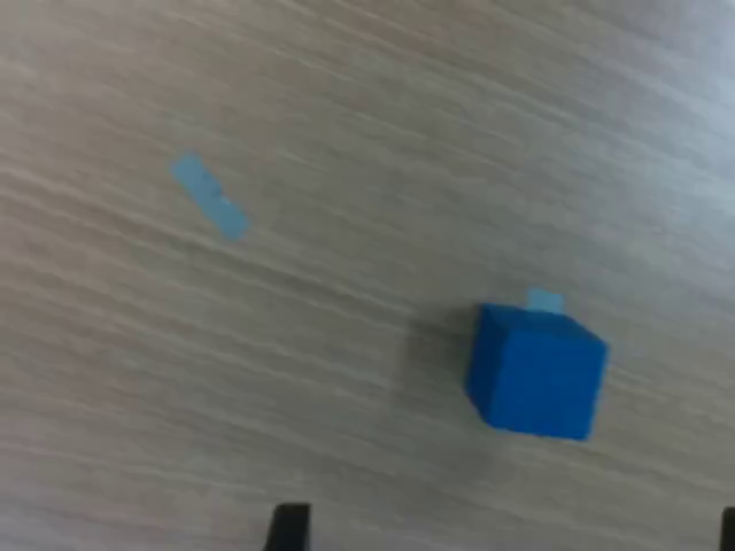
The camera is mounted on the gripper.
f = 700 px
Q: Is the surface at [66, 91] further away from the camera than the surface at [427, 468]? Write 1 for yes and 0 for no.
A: 0
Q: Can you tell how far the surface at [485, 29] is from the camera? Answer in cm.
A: Looking through the camera, the surface at [485, 29] is about 17.4 centimeters away.
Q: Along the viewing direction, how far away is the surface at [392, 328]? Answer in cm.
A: The camera is separated from the surface at [392, 328] by 18.9 centimeters.
